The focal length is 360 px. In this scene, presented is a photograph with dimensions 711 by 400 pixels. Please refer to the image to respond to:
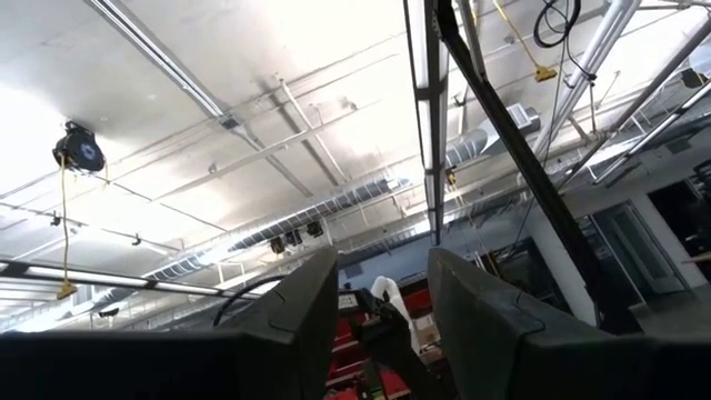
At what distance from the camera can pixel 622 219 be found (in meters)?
5.41

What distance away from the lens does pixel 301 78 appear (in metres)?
2.60

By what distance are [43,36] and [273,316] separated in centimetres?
244.7

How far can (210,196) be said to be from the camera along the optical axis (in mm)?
3559

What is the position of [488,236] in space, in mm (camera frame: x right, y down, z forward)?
(1951, 491, 5372)

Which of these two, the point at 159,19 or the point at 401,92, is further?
the point at 401,92

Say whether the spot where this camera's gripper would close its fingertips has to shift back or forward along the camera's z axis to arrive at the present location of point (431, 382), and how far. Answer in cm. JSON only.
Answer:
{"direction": "forward", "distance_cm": 55.3}

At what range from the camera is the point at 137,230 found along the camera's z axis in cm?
362.8

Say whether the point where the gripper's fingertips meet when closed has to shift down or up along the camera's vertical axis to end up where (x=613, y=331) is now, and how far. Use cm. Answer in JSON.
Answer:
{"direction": "down", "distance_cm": 22.3}

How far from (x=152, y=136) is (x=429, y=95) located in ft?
6.56

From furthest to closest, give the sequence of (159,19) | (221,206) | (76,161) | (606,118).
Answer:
(606,118), (221,206), (76,161), (159,19)

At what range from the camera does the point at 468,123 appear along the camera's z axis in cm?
381.4

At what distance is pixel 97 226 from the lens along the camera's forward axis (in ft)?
10.94

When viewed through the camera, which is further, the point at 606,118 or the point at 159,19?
the point at 606,118

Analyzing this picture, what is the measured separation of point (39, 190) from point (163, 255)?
67.01 inches

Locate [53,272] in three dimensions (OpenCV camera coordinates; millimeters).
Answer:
(-2061, 471, 2412)

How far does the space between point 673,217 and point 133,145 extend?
680.8cm

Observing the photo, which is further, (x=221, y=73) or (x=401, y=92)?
(x=401, y=92)

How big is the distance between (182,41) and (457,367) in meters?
2.40

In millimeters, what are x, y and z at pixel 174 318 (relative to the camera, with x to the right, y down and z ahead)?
(-2715, 1708, 5304)

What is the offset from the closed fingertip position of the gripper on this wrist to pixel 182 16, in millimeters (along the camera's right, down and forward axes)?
(-947, -1021, 1798)

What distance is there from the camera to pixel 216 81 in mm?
2376

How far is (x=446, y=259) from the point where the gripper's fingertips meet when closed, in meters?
0.02

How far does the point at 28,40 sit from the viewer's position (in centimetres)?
175.8

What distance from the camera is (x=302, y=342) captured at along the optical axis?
6.0 centimetres

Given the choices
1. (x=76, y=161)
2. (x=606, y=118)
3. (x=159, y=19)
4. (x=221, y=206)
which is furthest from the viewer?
(x=606, y=118)
